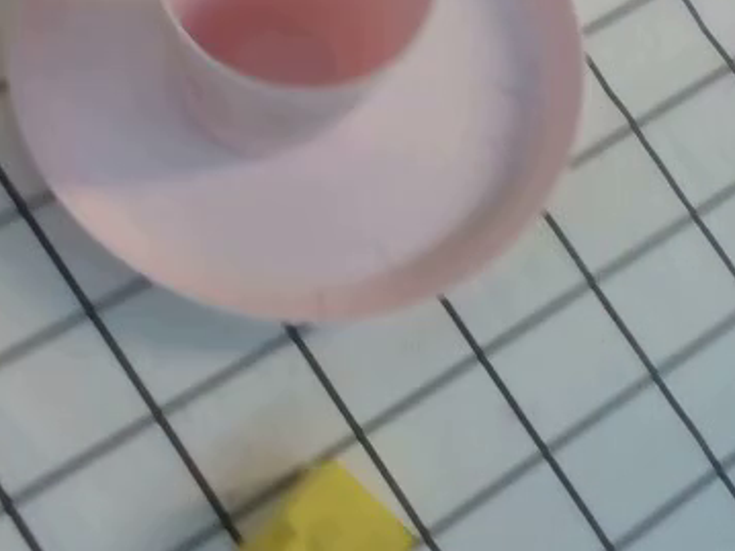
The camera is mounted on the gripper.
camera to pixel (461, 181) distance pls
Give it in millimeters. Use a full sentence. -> Pixel (461, 181) is at a depth of 420 millimeters.
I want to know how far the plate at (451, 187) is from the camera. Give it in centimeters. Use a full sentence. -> The distance from the camera to the plate at (451, 187) is 41.8 centimeters.
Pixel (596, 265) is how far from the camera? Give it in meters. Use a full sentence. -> Pixel (596, 265) lies at roughly 0.424 meters from the camera.
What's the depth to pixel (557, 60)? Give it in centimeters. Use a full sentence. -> The distance from the camera to pixel (557, 60) is 43.2 centimeters.
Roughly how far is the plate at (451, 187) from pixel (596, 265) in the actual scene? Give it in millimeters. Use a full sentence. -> The estimated distance from pixel (596, 265) to the plate at (451, 187) is 57 millimeters.
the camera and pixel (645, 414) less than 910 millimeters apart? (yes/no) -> Yes.
